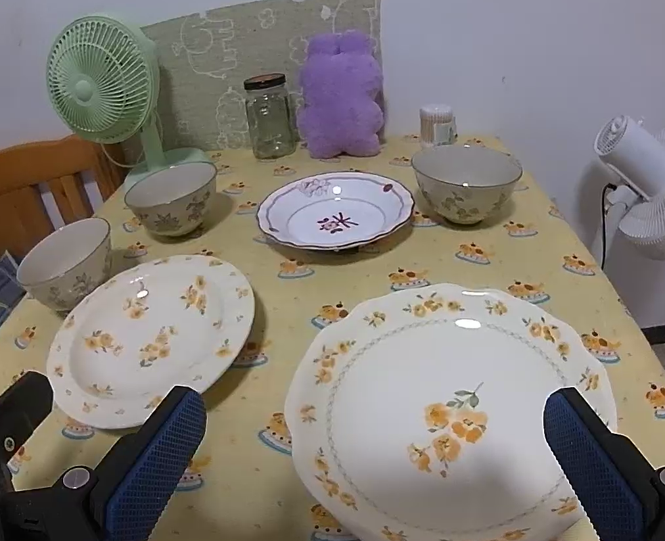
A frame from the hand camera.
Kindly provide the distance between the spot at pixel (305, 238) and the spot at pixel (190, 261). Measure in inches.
5.2 in.
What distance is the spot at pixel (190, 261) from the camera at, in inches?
15.3 in.
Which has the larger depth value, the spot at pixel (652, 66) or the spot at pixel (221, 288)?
The spot at pixel (652, 66).
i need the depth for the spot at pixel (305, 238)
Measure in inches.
17.7 in.
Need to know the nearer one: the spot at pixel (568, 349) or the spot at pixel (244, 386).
The spot at pixel (568, 349).
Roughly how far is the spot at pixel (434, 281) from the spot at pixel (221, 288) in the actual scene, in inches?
7.7 in.
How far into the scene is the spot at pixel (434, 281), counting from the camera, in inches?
14.7 in.
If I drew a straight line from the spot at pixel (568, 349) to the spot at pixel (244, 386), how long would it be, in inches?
9.6 in.
